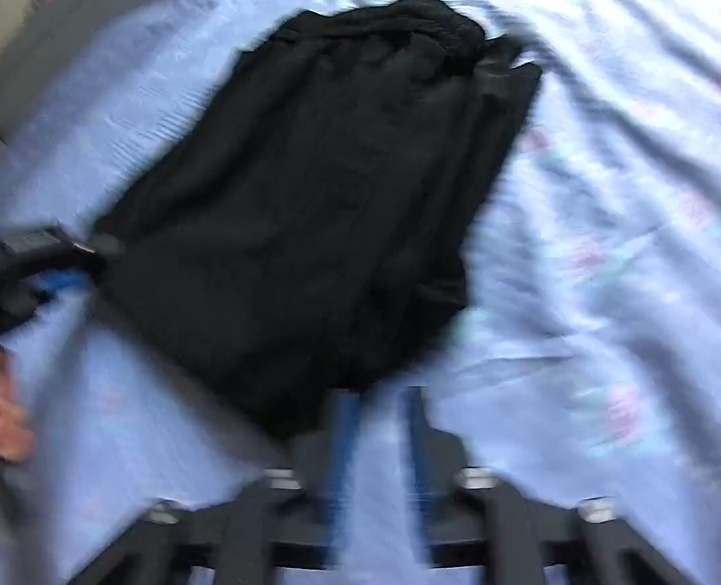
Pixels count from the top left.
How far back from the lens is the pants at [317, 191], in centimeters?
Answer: about 17 centimeters
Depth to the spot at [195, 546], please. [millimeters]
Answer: about 62 millimeters
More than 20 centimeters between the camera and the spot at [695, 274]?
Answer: no
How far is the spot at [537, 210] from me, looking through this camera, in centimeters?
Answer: about 16 centimeters
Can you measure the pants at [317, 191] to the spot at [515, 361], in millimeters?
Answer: about 105 millimeters
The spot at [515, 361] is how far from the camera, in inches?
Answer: about 5 inches
